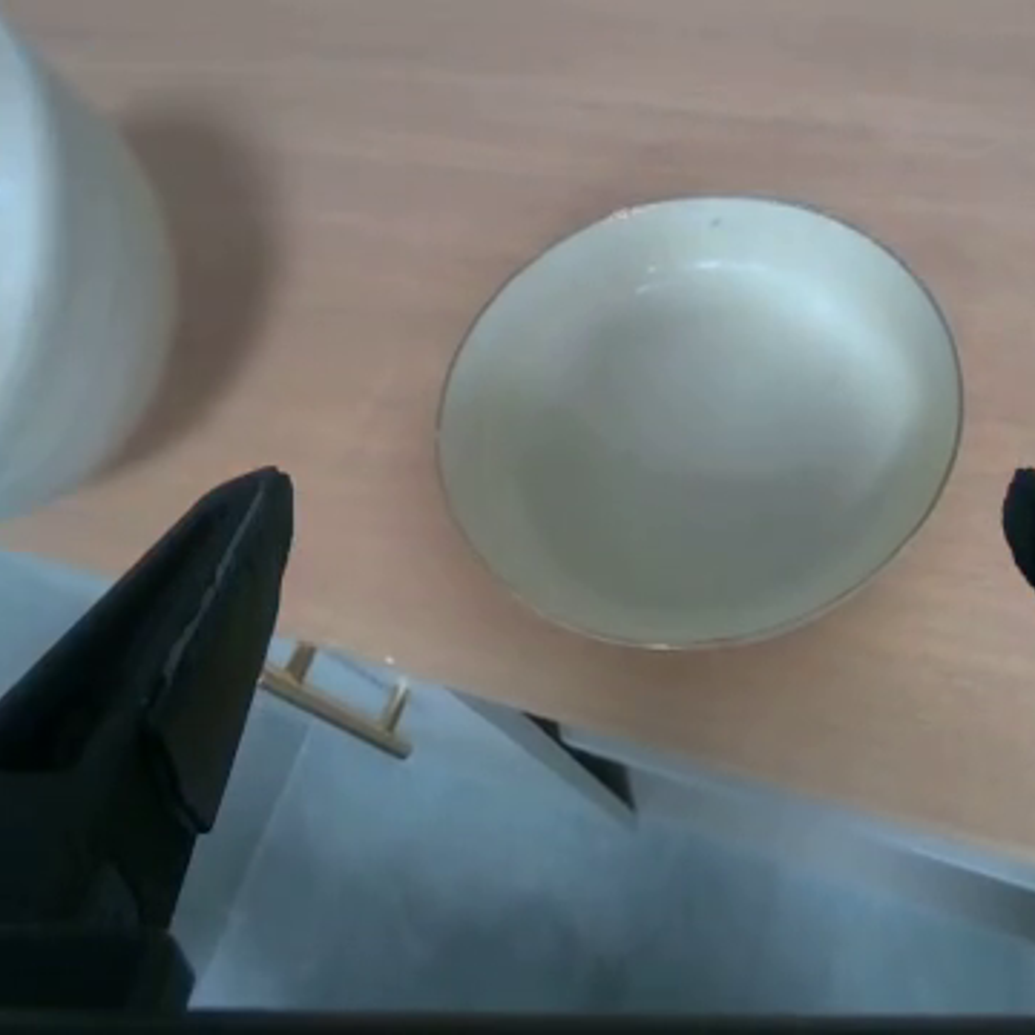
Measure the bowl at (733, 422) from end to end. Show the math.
True size ≈ 14.2 cm
Endpoints: (441, 422), (958, 422)
Size in pixels = 958 - 441 = 517 px
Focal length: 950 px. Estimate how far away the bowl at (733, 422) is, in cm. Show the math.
Distance = focal length × true size / size in pixels = 950 × 14.2 / 517 = 26.1 cm
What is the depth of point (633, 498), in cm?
25.8
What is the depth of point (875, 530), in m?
0.242
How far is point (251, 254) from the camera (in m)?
0.331
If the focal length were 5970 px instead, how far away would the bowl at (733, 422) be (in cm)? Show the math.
Distance = focal length × true size / size in pixels = 5970 × 14.2 / 517 = 164.0 cm
